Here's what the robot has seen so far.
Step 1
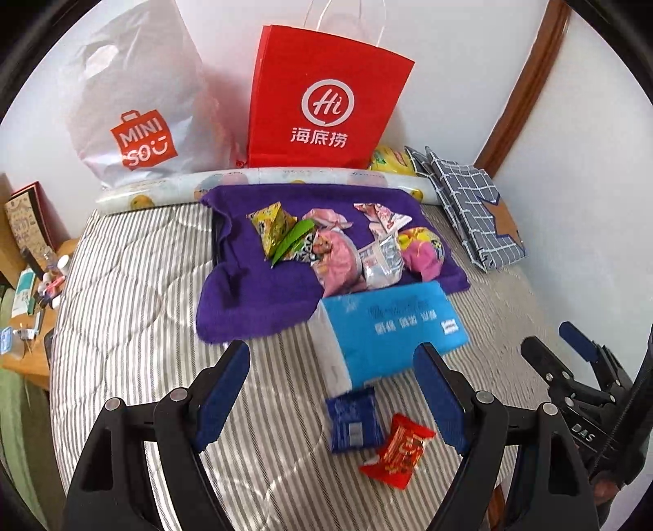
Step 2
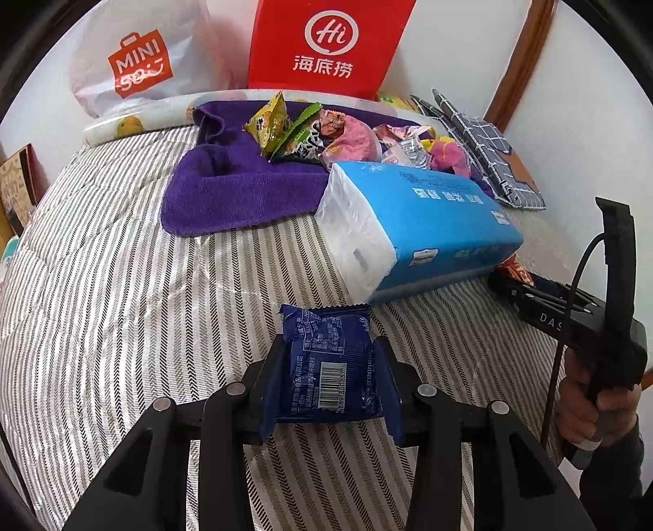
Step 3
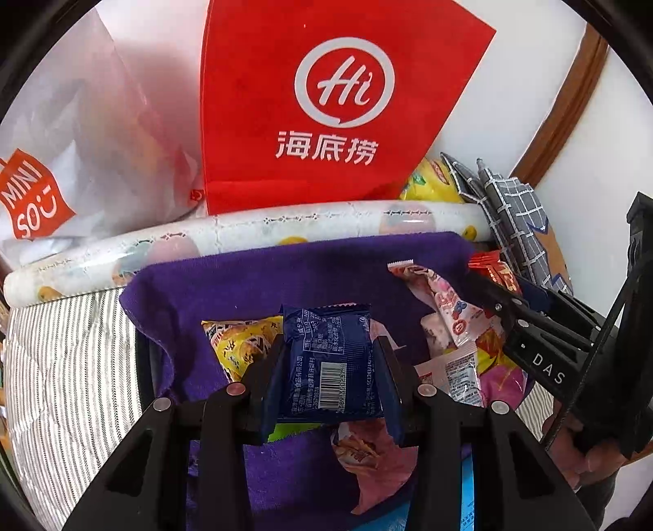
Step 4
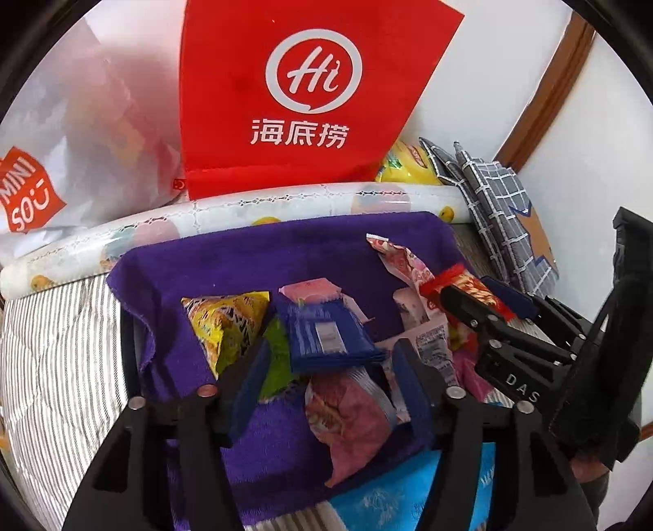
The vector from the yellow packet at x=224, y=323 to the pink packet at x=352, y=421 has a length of 9 cm.
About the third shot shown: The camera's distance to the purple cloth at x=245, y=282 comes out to 20 cm.
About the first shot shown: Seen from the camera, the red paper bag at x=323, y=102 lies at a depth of 32 cm.
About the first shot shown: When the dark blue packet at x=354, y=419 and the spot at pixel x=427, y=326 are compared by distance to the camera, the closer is the dark blue packet at x=354, y=419.
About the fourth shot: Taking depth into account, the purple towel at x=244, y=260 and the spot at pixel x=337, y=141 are 15 cm apart.
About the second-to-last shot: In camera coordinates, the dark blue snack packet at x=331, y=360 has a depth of 10 cm.
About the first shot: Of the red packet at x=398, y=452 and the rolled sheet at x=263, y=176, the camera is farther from the rolled sheet.
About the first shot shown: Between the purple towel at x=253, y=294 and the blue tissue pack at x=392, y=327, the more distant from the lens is the purple towel.
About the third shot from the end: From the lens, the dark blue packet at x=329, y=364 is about 10 cm away.
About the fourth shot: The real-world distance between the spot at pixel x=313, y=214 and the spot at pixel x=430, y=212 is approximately 15 cm.
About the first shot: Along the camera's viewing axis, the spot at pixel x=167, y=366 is 20 cm out.
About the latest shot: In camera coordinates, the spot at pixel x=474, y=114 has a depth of 37 cm.
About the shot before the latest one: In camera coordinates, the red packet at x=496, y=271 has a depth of 15 cm.
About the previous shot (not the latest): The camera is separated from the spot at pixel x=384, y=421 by 11 cm.
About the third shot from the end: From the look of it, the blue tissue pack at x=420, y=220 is 13 cm from the camera.
